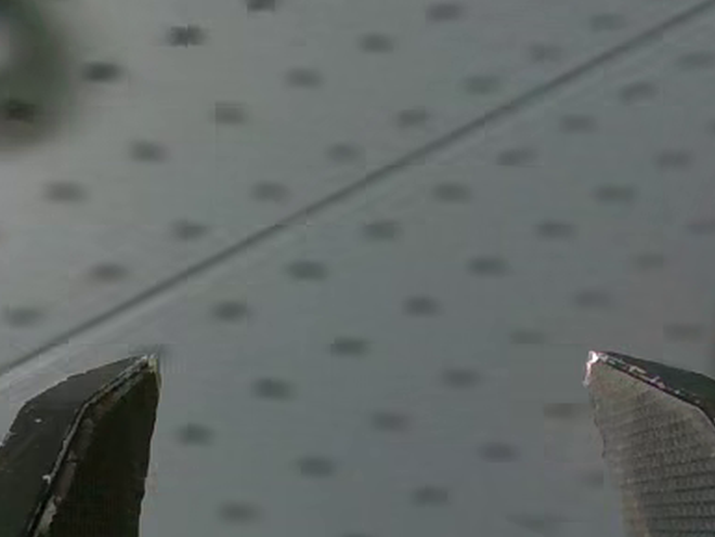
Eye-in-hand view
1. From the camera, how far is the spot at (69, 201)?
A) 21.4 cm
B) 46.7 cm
A
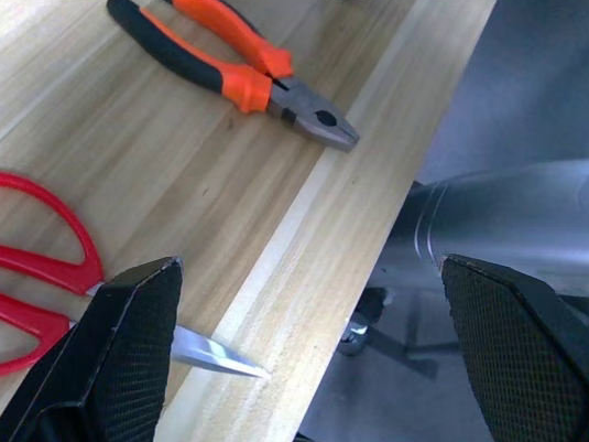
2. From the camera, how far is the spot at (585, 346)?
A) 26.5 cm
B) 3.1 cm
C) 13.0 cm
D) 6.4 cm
D
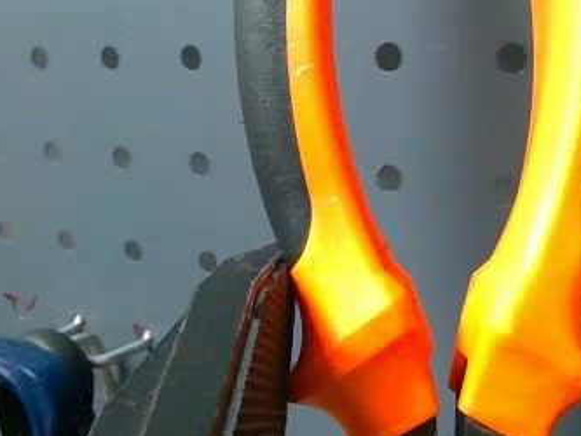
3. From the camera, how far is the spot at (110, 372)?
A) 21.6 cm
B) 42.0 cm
A
